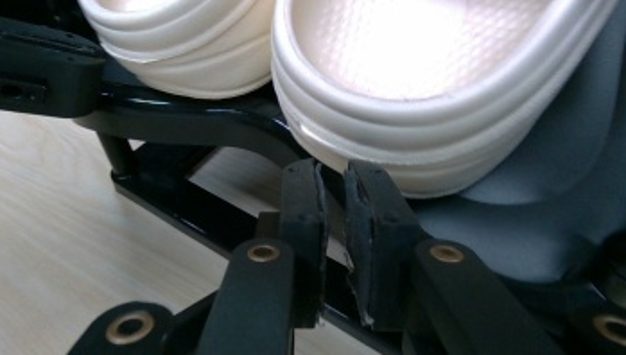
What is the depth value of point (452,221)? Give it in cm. about 13.1 centimeters
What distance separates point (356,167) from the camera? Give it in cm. about 10.1 centimeters
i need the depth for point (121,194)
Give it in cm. about 26.8 centimeters
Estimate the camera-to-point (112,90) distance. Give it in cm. about 16.2 centimeters
